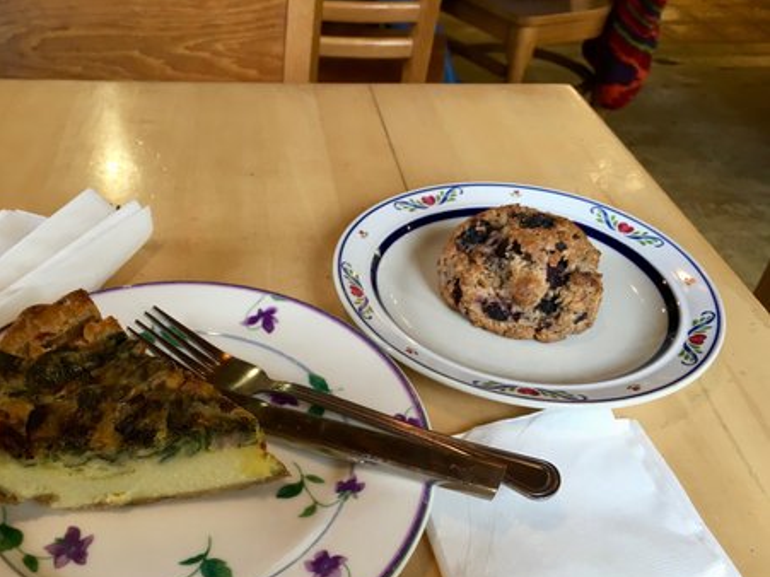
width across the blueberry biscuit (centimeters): 7
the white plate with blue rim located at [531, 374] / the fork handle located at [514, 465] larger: white plate with blue rim
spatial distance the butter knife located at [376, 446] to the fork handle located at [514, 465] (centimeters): 5
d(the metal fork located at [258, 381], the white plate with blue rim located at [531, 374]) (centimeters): 12
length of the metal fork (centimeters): 18
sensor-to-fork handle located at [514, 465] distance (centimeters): 43
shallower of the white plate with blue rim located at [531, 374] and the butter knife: butter knife
